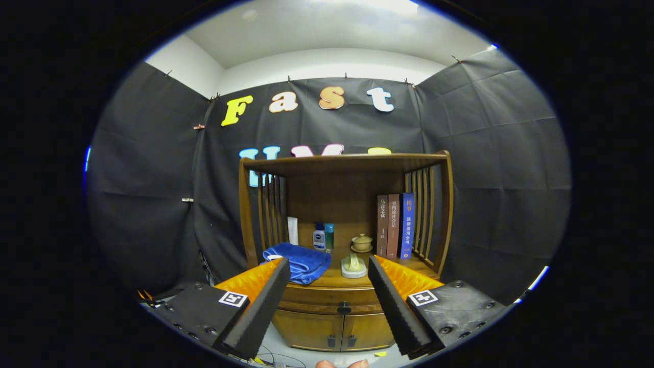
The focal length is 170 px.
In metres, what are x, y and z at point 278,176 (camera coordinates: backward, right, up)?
(-0.666, -0.218, 0.068)

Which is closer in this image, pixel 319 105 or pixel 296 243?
pixel 296 243

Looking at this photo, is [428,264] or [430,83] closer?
[428,264]

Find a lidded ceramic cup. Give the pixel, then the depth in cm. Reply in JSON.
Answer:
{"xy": [361, 242], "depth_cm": 61.1}

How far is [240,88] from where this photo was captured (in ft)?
4.000

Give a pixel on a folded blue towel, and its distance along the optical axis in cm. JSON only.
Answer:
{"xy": [299, 261], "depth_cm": 43.9}

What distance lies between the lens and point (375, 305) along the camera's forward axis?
348 millimetres

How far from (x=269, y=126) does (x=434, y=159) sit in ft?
3.874

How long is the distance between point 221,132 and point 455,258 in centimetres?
204.8

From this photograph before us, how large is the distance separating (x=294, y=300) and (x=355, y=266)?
21.5 centimetres

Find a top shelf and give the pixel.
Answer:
(345, 162)

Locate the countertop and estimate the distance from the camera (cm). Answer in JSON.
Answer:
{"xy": [335, 278], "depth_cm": 42.9}

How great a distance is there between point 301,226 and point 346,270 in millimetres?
357

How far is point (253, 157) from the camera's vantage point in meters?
1.106

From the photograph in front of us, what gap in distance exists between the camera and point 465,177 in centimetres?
76.0

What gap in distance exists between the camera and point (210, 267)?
1.018m

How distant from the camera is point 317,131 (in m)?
1.149

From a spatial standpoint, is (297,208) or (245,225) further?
(297,208)

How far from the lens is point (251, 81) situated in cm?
123.5

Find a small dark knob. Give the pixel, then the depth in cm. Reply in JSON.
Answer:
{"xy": [345, 307], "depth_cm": 34.2}

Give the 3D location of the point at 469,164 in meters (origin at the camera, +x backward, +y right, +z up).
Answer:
(-0.731, 0.829, 0.182)

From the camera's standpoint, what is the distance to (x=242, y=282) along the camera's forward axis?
0.084 meters
